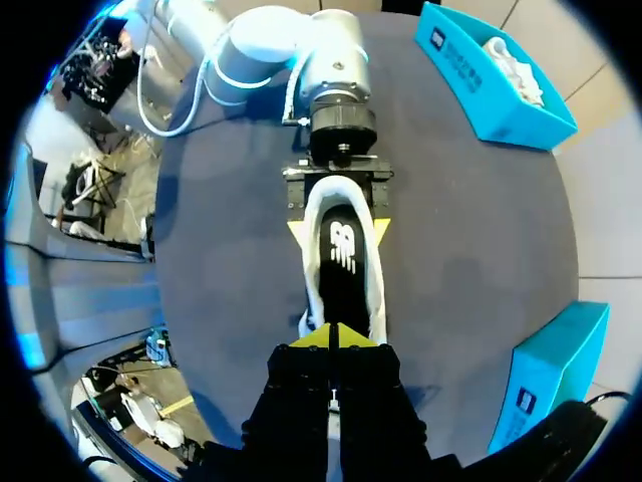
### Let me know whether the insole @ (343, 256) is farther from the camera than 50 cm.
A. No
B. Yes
A

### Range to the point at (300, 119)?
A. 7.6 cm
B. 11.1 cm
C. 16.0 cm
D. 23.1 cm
D

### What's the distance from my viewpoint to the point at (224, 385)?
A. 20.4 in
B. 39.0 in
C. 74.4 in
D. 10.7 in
D

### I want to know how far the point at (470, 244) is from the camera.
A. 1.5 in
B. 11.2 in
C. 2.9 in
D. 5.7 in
B

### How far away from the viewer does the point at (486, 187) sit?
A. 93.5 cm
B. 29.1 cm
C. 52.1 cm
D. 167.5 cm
B

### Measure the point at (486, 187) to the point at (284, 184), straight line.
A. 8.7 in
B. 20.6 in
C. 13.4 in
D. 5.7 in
C

